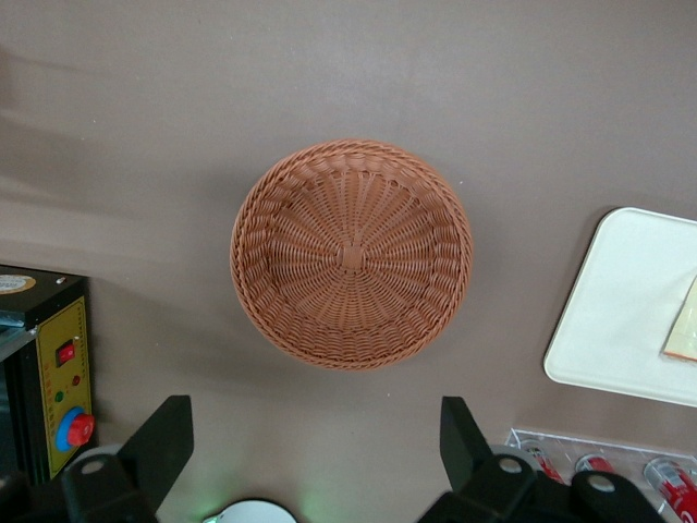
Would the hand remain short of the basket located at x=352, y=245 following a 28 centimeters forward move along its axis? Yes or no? yes
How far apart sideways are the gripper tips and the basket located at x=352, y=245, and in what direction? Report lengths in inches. Roughly 0.6 inches right for the basket located at x=352, y=245.
